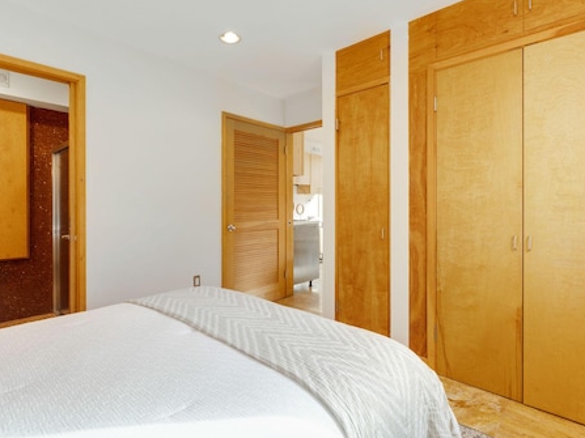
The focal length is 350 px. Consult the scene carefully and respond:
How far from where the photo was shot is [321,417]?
899 millimetres

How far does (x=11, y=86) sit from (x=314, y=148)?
4.18 metres

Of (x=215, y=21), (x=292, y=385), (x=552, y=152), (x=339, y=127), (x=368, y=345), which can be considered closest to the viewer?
(x=292, y=385)

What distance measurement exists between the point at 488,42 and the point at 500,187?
90 cm

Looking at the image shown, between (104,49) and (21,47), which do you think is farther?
(104,49)

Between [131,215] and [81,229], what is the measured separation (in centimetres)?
40

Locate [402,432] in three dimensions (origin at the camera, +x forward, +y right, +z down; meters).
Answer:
(1.08, 0.32, 0.63)

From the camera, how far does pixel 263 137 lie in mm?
4012

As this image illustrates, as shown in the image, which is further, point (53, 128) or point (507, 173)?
point (53, 128)

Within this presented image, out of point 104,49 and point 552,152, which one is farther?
point 104,49

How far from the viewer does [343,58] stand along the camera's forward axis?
114 inches

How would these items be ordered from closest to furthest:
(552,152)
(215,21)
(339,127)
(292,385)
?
(292,385) → (552,152) → (215,21) → (339,127)

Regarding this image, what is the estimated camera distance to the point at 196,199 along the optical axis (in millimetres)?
3288

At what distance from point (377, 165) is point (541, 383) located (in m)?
1.67

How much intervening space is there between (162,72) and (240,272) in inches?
84.4

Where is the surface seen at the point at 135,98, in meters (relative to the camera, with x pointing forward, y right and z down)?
(2.80, -1.33, -1.01)

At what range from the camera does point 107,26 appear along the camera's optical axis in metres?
2.45

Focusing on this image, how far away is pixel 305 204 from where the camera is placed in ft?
20.3

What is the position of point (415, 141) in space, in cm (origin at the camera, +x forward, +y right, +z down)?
(252, 86, -55)

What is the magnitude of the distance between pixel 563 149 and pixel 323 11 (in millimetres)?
1676

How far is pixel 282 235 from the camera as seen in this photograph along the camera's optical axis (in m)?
4.32

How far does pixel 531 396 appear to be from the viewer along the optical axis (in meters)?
2.12

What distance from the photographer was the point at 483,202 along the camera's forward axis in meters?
2.26
